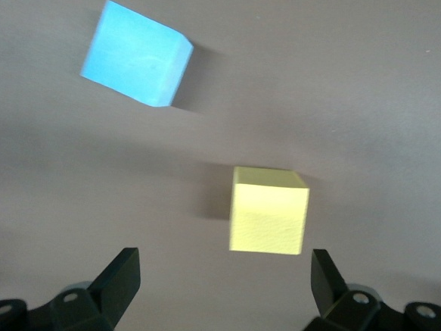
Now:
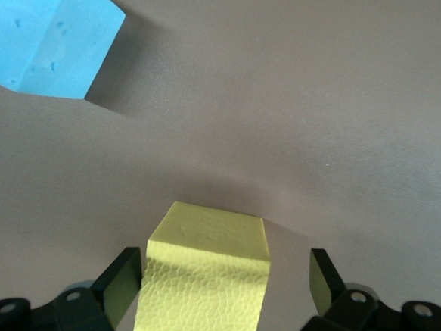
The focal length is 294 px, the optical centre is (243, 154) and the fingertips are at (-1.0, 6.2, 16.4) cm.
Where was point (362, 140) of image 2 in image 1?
[354, 112]
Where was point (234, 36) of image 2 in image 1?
[264, 53]
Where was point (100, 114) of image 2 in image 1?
[182, 114]
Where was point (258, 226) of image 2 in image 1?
[293, 175]
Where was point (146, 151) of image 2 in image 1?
[213, 135]
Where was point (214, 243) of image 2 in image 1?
[271, 182]
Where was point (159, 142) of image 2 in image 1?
[221, 128]
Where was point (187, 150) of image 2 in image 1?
[240, 131]
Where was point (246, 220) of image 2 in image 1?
[285, 172]
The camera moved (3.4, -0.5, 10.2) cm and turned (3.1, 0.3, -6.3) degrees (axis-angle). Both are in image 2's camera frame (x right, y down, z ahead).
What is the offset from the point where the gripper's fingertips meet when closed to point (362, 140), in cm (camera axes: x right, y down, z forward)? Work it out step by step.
Same point in image 1: (354, 112)
Lens distortion: small
Without the rotation = (354, 112) rotated by (-3.1, -0.3, 6.3) degrees = (355, 140)
Disparity in x = 355 − 362 = -7 px, too small to triangulate
Depth ≈ 19.5 cm
Right of the camera = (x − centre x) × depth / focal length = (362 − 243) × 19.5 / 294 = 7.9 cm
Down from the camera = (y − centre y) × depth / focal length = (140 − 154) × 19.5 / 294 = -0.9 cm
From the fingertips = (right, down, depth) − fingertips = (7.9, -0.9, 19.5) − (-1.0, 6.2, 16.4) = (8.9, -7.1, 3.1) cm
Is that point where the fingertips would close? no
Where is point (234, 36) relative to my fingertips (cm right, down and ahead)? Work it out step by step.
Same point in image 1: (264, 53)
Lens distortion: small
Without the rotation = (264, 53) rotated by (-3.1, -0.3, 6.3) degrees = (272, 73)
Disparity in x = 272 − 234 = 38 px
Pixels from centre = 272 − 243 = 29 px
Depth = (focal length × move right − pixels from centre × move ahead) / disparity = (294 × 3.4 − 29 × 10.2) / 38 = (999.6 − 295.8) / 38 = 703.8 / 38 = 18.5 cm
Right of the camera = (x − centre x) × depth / focal length = (234 − 243) × 18.5 / 294 = -0.6 cm
Down from the camera = (y − centre y) × depth / focal length = (36 − 154) × 18.5 / 294 = -7.4 cm
From the fingertips = (right, down, depth) − fingertips = (-0.6, -7.4, 18.5) − (-1.0, 6.2, 16.4) = (0.4, -13.6, 2.1) cm
Is that point where the fingertips would close? no
